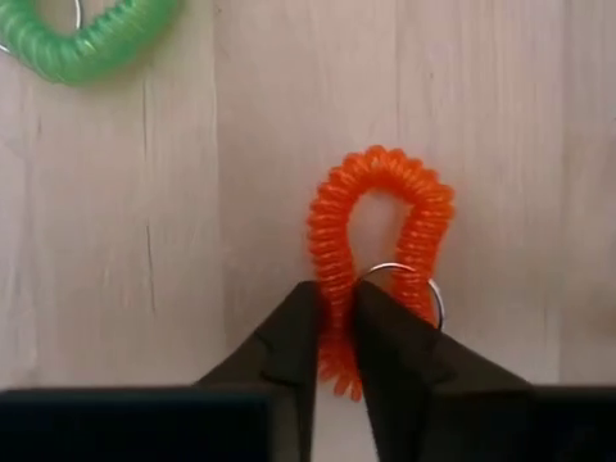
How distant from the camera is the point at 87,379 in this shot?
0.10m

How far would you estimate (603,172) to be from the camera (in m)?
0.11

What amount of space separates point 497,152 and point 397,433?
7.2 cm

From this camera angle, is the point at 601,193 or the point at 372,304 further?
the point at 601,193

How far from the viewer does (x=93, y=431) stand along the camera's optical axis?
0.04 meters

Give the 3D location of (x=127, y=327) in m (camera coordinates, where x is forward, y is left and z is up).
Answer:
(0.099, 0.043, -0.023)

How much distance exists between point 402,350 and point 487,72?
74 mm

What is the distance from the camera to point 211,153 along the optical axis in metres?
0.10

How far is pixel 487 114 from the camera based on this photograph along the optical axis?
0.344 feet

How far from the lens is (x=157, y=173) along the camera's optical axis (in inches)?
3.82

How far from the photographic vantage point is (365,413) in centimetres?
10.7

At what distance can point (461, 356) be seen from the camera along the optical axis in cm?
6.7

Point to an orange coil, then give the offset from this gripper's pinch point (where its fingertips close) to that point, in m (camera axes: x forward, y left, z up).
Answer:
(380, 250), offset (-0.007, -0.009, 0.013)

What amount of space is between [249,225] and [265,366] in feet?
0.15

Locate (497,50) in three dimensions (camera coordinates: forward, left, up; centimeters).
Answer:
(10.4, -4.7, 4.5)

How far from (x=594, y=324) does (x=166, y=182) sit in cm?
11.7

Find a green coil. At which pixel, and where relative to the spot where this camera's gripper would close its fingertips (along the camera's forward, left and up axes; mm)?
(80, 40), offset (-20, 58, 60)
